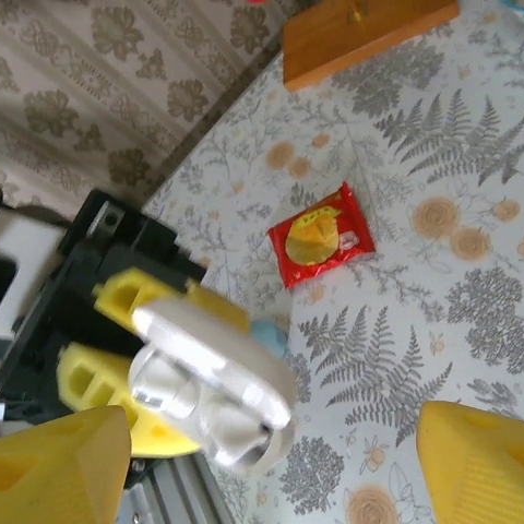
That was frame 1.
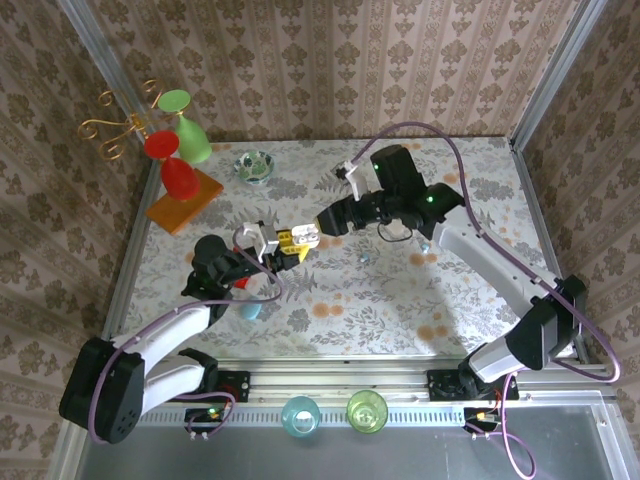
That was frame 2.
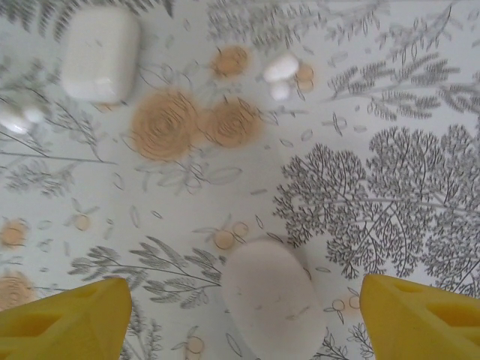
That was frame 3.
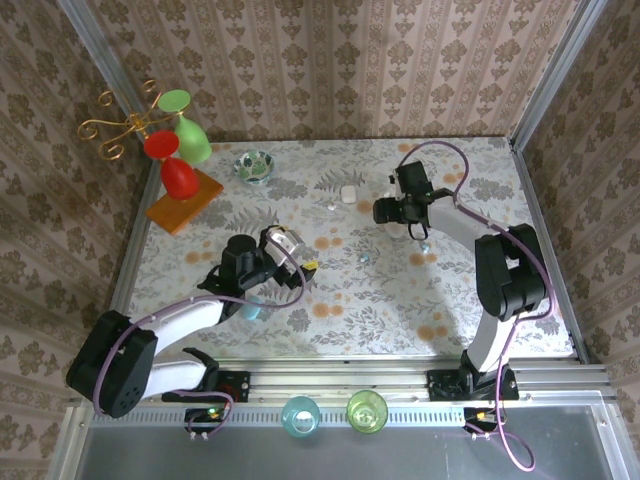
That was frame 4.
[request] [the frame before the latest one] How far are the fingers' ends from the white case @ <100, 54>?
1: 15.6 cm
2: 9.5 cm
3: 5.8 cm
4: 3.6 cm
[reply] 1
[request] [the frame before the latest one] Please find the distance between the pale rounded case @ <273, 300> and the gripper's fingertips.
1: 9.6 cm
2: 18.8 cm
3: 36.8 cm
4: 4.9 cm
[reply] 4
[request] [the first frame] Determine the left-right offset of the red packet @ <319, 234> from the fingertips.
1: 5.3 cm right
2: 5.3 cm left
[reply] 1
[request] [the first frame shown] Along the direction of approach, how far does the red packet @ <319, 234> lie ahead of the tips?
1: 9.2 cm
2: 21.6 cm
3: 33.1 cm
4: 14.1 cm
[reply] 3
